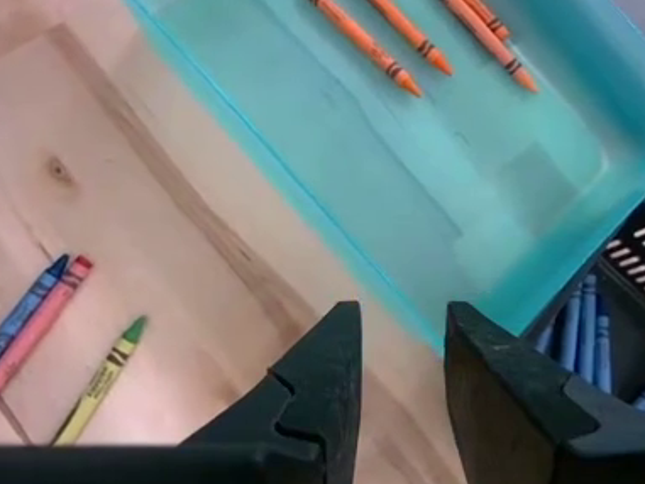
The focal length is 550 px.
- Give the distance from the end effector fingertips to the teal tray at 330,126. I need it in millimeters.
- Approx. 213 millimeters.
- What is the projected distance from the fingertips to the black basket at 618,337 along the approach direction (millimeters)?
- Approx. 177 millimeters.
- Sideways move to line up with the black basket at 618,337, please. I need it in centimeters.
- 13.5 centimeters to the right.
